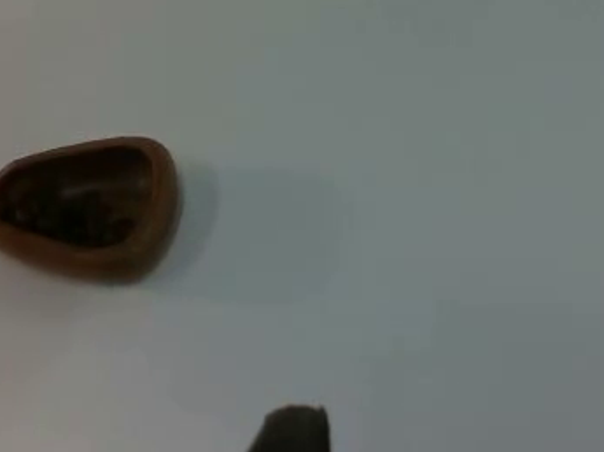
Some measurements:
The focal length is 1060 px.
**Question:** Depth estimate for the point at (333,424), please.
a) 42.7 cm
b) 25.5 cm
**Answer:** a

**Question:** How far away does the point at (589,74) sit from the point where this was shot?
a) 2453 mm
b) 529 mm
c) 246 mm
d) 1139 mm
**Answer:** b

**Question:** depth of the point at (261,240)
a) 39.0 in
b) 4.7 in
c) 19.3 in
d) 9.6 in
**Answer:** c

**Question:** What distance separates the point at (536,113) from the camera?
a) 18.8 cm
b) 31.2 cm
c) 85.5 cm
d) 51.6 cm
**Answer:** d

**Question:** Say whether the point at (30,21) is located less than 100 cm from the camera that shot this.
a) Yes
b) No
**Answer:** a

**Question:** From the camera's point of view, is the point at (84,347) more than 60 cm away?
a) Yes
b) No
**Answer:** b

